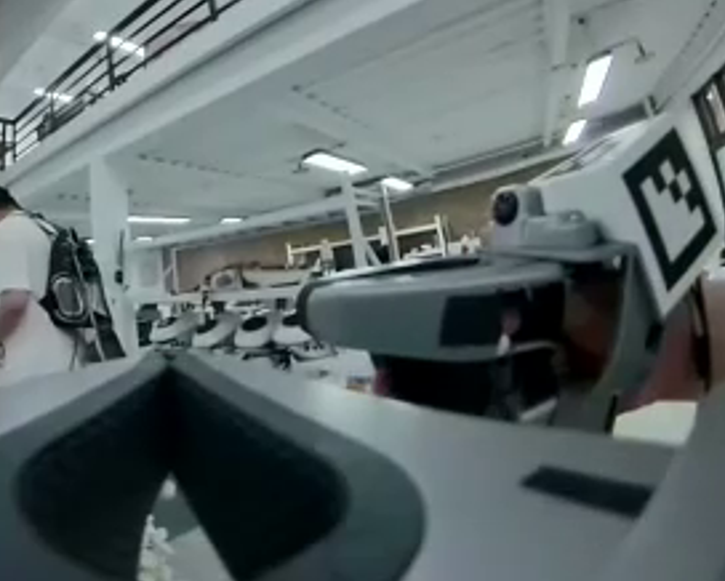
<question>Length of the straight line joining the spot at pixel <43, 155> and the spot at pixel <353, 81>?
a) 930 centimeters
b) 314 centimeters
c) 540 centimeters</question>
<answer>b)</answer>
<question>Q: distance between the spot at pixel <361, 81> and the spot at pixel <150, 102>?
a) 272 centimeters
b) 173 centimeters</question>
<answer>b)</answer>
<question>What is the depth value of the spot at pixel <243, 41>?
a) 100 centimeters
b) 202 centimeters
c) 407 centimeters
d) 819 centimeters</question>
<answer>b)</answer>
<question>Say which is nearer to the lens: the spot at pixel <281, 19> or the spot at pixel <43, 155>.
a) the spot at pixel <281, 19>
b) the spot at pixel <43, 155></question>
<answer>a)</answer>
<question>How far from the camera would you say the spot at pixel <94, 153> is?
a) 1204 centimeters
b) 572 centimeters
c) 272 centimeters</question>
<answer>c)</answer>
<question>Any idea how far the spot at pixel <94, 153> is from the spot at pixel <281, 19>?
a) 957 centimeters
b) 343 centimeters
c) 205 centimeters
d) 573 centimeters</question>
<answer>c)</answer>
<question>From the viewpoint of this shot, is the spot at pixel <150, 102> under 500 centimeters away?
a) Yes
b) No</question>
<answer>a)</answer>
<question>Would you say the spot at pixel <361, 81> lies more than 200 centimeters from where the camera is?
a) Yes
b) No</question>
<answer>a)</answer>
